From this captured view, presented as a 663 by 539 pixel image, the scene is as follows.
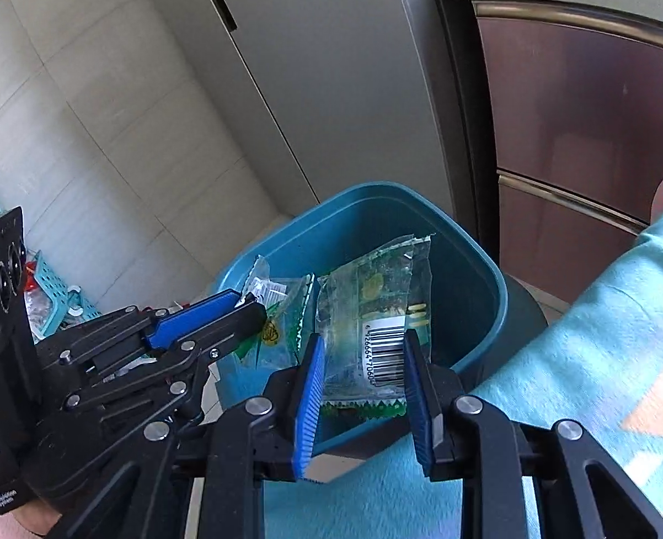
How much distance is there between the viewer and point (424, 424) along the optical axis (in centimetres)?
7.3

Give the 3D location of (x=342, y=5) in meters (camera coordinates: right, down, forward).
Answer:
(0.007, -0.399, 0.401)

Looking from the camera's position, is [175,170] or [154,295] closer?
[175,170]

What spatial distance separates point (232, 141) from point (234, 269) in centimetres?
109.8

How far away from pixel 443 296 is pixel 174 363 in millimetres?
222

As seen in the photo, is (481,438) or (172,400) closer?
(481,438)

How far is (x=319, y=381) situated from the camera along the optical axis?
105 millimetres

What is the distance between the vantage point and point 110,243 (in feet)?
3.46

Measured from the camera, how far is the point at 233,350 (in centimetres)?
15.7

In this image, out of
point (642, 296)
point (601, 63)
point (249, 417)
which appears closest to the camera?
point (249, 417)

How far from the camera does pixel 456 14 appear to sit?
0.39 m

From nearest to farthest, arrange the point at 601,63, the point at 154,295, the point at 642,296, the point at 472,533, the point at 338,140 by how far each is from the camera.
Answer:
the point at 472,533
the point at 642,296
the point at 601,63
the point at 338,140
the point at 154,295

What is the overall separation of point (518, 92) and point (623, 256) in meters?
0.42

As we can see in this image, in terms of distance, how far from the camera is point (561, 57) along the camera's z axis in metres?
0.31

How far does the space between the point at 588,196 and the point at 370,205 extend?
1.396ft

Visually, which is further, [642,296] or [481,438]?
[642,296]

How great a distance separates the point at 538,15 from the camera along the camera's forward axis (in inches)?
11.22

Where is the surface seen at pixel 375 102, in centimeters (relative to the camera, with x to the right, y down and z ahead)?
(7.3, -29.2, 54.0)

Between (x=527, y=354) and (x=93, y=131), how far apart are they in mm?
1257

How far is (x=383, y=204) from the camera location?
292mm

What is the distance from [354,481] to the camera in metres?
0.11

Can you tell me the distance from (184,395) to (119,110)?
118.1 cm

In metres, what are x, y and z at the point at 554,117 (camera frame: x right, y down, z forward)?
(0.333, -0.229, 0.393)
